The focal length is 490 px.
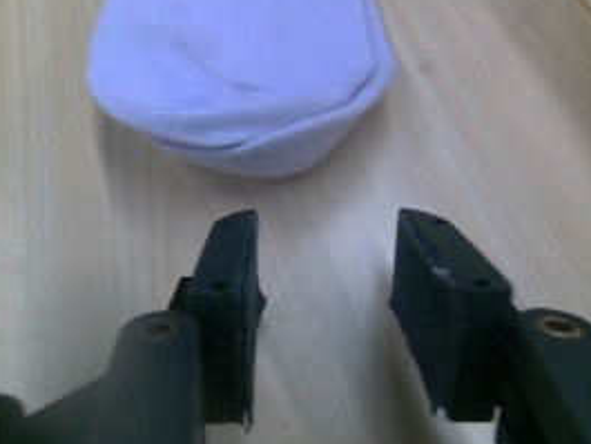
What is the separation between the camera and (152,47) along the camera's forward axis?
0.419ft

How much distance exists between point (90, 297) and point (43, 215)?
29mm

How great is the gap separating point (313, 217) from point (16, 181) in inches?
3.34

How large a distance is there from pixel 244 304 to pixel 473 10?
0.135 metres

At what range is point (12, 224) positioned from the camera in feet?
0.423

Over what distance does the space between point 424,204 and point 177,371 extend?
0.281 feet

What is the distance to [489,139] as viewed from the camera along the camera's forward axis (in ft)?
0.444

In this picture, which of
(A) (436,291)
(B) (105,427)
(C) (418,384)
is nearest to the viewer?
(B) (105,427)

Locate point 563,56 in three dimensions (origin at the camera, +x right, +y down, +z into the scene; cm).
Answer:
(8.1, -5.0, 14.8)

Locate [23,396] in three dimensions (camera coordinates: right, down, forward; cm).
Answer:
(-6.2, 4.0, 10.8)

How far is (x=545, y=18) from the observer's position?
0.511ft

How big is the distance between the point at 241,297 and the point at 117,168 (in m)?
0.080

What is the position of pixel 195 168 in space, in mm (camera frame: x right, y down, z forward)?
(-28, -15, 135)

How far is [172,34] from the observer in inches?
5.36

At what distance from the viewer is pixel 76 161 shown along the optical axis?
0.138m

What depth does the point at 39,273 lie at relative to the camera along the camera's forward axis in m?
0.122

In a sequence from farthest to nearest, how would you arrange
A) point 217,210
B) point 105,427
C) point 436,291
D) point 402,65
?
point 402,65, point 217,210, point 436,291, point 105,427

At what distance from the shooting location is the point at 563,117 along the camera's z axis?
13.8 centimetres

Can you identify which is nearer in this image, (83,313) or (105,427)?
(105,427)

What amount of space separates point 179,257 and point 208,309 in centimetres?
5.4

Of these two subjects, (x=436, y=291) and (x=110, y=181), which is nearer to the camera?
(x=436, y=291)

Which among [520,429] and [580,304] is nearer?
[520,429]

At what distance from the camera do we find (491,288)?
0.067 meters
